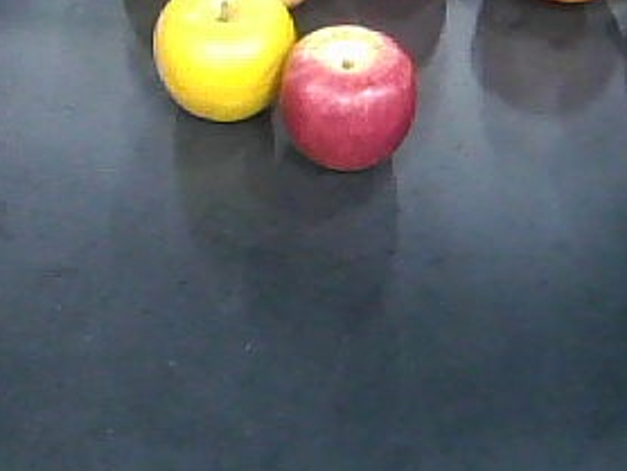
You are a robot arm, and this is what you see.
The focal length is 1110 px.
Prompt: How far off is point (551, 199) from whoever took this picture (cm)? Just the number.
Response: 62.8

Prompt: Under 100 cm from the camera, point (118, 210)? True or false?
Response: true

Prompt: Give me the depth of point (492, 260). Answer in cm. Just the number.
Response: 59.8

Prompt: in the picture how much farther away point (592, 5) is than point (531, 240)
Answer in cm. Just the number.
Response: 13.2

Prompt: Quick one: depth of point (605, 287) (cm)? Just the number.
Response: 59.0

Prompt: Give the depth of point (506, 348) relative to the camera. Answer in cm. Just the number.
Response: 56.3

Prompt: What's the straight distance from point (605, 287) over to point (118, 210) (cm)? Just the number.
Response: 26.3

